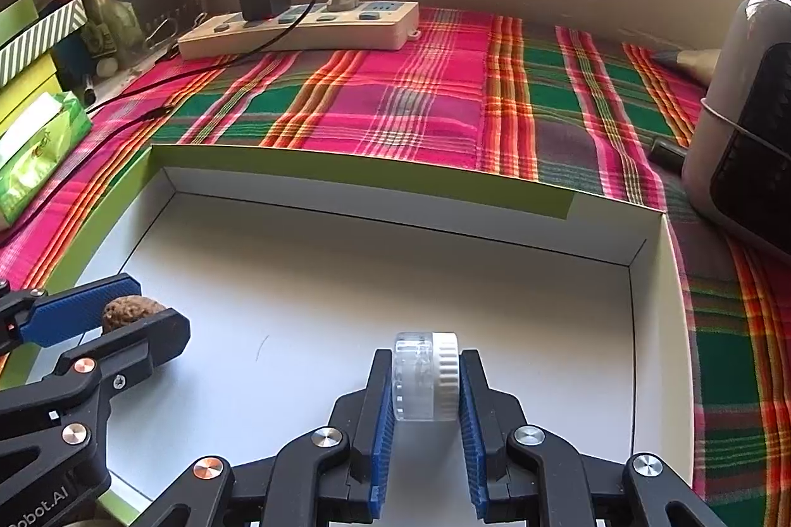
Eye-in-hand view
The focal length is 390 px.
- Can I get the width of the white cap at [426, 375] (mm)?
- I'd say 18 millimeters.
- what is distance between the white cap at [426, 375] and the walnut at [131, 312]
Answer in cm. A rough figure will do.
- Close to 11 centimeters.
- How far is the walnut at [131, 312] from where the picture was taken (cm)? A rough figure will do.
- 11 centimeters from the camera.
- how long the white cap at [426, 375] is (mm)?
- My estimate is 26 millimeters.
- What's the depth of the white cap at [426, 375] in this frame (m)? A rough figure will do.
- Roughly 0.10 meters from the viewpoint.
